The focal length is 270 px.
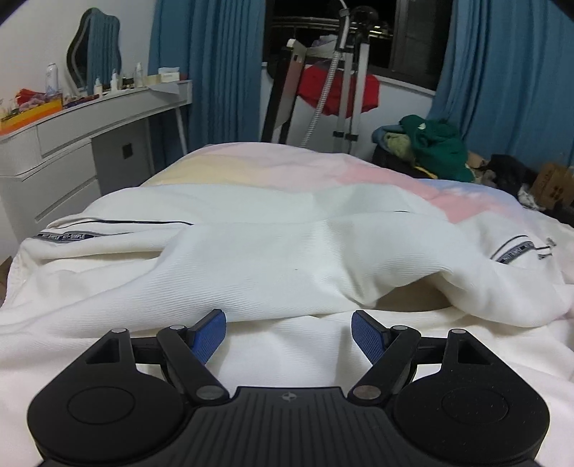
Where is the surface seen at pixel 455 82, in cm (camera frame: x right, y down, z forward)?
(93.7, -96.1, 108.5)

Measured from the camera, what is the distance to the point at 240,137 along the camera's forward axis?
1653mm

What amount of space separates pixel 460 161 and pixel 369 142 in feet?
1.942

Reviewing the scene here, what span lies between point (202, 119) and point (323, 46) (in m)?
1.166

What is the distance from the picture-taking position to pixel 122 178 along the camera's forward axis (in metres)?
1.557

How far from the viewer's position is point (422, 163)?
1.109 m

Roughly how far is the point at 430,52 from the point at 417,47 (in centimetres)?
9.3

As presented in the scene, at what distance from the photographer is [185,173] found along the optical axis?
415 millimetres

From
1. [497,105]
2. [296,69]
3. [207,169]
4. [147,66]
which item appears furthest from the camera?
[147,66]

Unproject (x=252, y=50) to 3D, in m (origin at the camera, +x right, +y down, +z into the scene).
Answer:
(-0.239, -1.227, 1.296)

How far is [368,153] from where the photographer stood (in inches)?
60.84

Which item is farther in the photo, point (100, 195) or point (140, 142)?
point (140, 142)

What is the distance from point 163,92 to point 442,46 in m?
1.744

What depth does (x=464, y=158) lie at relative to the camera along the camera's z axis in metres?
1.141

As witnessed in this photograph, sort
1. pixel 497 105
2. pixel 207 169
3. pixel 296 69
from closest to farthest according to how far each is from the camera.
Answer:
pixel 207 169 → pixel 296 69 → pixel 497 105

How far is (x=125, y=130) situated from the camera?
55.72 inches

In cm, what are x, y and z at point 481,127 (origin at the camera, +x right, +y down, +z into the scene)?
(119.1, -77.1, 122.7)

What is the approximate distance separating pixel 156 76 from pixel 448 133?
170.5 centimetres

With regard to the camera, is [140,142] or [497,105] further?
[140,142]

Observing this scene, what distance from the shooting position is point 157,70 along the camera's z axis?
55.11 inches

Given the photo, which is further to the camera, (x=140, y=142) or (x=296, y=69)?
(x=140, y=142)

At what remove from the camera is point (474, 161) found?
1.218 meters

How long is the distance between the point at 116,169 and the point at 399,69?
6.478 feet
